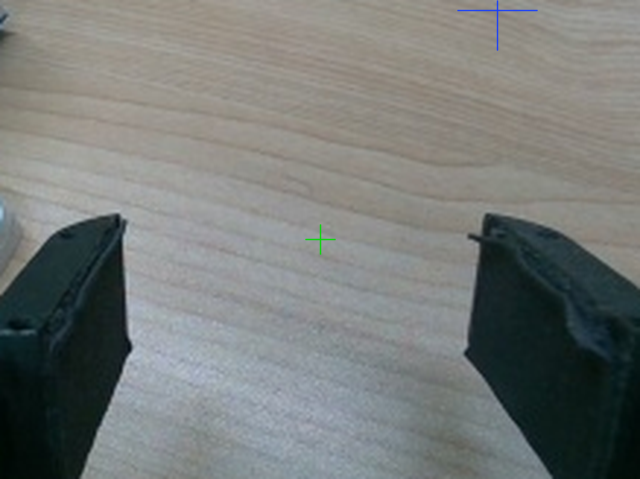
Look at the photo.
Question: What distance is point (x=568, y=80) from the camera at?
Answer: roughly 16.9 cm

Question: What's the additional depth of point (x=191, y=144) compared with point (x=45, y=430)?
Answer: roughly 9.4 cm

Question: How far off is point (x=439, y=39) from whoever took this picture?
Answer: roughly 17.7 cm

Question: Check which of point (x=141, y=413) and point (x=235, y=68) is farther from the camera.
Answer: point (x=235, y=68)

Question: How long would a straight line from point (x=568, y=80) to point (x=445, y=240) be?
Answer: roughly 5.9 cm

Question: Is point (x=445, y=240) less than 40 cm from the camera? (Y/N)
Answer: Y

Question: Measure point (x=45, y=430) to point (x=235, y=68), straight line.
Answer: roughly 12.7 cm

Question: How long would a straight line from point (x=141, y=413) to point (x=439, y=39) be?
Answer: roughly 12.4 cm

